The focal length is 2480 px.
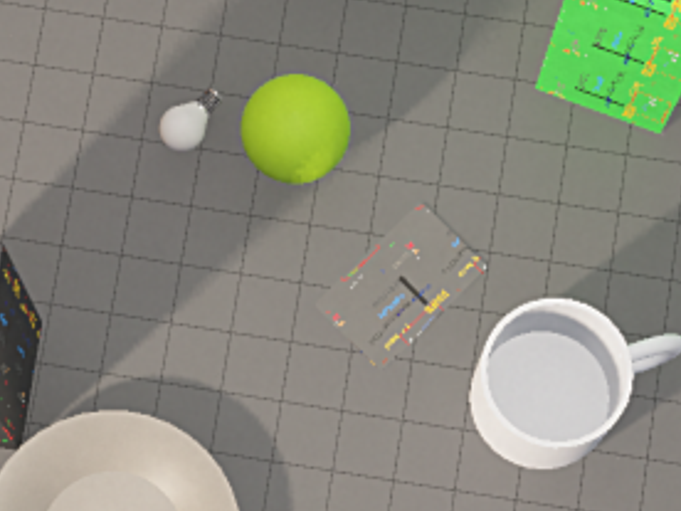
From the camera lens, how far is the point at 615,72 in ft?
4.481

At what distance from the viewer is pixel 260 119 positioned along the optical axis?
1377mm

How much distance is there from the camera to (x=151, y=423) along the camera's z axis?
54.14 inches

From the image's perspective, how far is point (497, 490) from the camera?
138.8 cm

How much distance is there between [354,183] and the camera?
1.427 meters

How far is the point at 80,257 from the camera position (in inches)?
55.65

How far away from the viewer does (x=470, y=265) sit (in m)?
1.416
